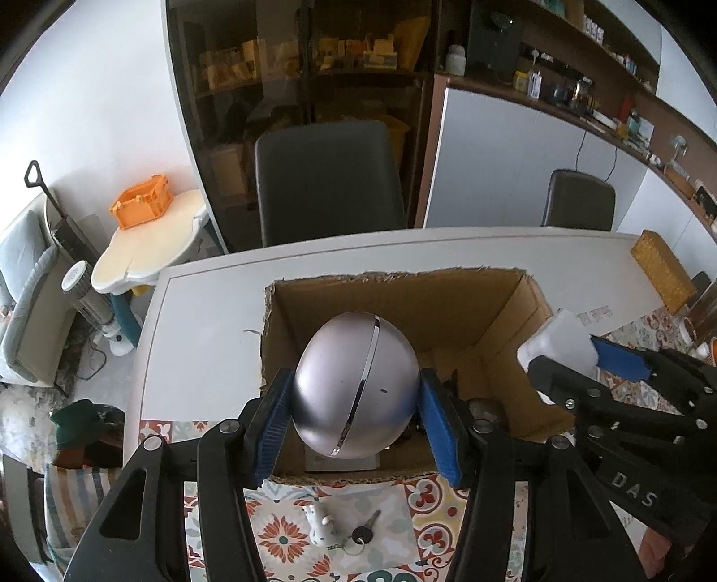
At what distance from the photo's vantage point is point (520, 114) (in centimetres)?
65.8

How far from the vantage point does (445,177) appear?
2.867 feet

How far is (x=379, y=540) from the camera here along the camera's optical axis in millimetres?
205

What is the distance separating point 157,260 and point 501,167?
1328 millimetres

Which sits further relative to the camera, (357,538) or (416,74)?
(416,74)

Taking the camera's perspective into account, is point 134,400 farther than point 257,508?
Yes

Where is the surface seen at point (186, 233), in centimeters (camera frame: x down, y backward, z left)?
(-27.3, -89.5, 65.4)

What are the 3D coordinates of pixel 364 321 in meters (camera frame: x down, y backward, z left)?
(0.007, -0.110, -0.003)

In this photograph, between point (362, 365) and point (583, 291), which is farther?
point (583, 291)

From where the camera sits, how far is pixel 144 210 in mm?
921

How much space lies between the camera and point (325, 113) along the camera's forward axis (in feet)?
2.64

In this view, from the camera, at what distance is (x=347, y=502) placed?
0.764 feet

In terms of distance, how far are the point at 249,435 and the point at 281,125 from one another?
104.0 centimetres

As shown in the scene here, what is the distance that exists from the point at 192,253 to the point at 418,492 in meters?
1.02

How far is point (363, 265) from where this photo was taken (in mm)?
436

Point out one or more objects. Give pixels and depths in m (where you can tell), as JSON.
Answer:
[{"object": "ring", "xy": [363, 533]}, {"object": "white table", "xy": [202, 340], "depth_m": 0.349}, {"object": "small white figurine", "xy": [318, 524], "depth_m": 0.201}, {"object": "open cardboard box", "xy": [403, 296], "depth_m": 0.231}, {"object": "woven box", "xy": [663, 269]}]

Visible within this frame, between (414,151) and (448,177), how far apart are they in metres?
0.20

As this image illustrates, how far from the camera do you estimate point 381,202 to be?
732mm
